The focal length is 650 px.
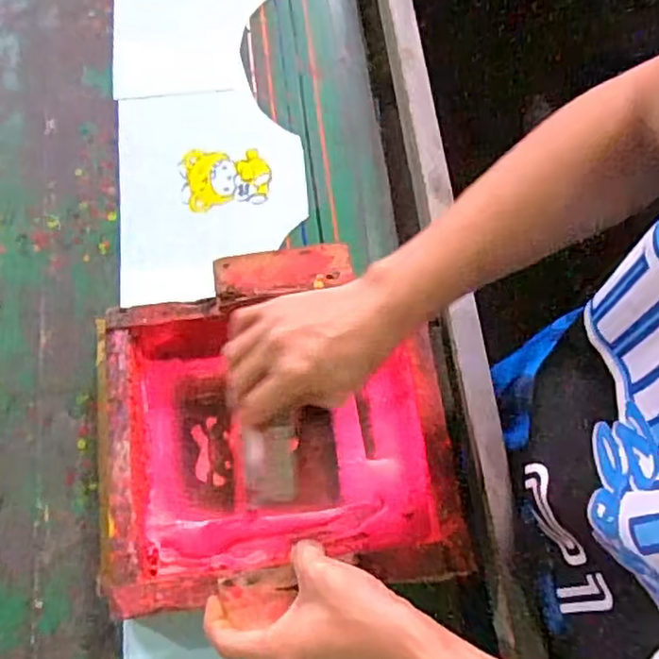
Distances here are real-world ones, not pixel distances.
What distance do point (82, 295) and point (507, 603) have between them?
0.453 m

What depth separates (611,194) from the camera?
1.390ft

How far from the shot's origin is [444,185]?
2.178 feet

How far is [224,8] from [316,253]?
1.121ft

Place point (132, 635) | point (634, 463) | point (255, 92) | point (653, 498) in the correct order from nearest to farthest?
1. point (653, 498)
2. point (634, 463)
3. point (132, 635)
4. point (255, 92)

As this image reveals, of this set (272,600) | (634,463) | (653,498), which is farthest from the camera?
(272,600)

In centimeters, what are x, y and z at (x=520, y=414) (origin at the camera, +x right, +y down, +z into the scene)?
(17.5, 7.8, 59.3)

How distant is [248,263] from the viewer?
540 millimetres

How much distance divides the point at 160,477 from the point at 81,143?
0.350 meters

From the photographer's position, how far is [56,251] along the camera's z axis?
60.5cm

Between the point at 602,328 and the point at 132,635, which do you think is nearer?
the point at 602,328

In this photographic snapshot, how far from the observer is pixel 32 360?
1.897ft

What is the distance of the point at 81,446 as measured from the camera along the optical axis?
0.552 m

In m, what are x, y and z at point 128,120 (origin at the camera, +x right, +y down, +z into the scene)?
(-0.204, -0.212, 0.656)

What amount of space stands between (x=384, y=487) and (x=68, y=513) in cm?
26.4

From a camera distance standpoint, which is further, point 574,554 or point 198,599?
point 198,599

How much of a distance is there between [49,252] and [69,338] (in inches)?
3.44

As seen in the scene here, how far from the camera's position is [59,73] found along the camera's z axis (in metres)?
0.677

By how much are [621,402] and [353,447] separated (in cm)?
23.6

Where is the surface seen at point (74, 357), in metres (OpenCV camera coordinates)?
(-0.228, 0.025, 0.577)

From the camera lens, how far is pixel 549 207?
0.434 meters

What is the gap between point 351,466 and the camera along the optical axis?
0.548 m

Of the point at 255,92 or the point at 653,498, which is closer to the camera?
the point at 653,498
